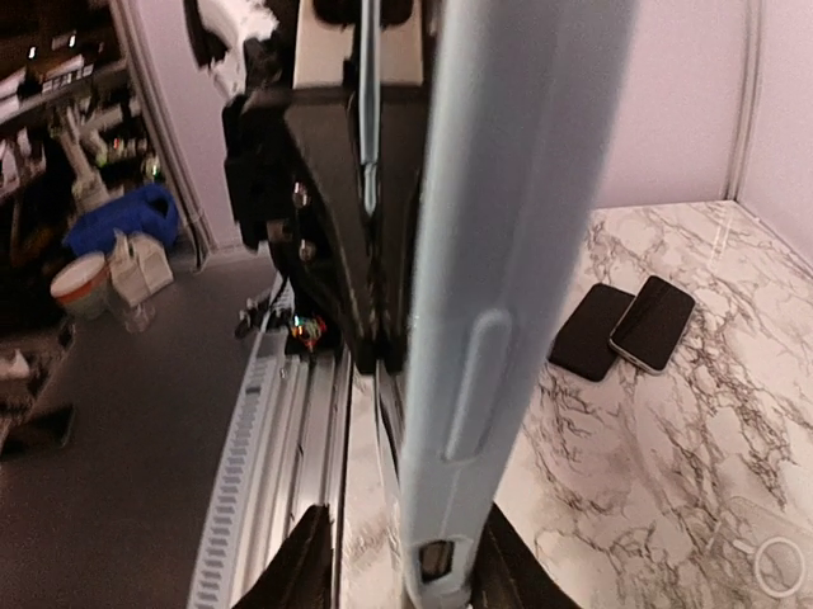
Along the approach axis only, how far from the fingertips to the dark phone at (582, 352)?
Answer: approximately 30.1 centimeters
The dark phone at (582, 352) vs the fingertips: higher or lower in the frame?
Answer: higher
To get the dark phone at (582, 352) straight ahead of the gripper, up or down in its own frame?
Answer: down
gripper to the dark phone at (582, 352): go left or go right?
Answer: right
